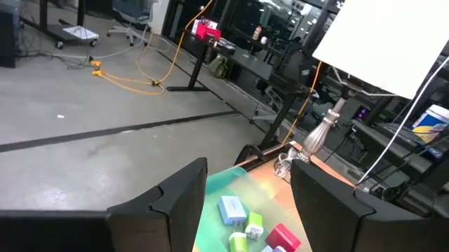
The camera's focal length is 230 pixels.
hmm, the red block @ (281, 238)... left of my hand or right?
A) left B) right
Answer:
B
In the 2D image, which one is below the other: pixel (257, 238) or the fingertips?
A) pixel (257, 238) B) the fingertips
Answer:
A
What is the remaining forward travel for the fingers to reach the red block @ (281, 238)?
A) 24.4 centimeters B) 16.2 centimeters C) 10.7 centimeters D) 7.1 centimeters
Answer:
A
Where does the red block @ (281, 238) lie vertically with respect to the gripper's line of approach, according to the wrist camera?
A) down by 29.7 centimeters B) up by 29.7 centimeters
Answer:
A
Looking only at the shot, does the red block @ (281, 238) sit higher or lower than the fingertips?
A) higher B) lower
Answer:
B
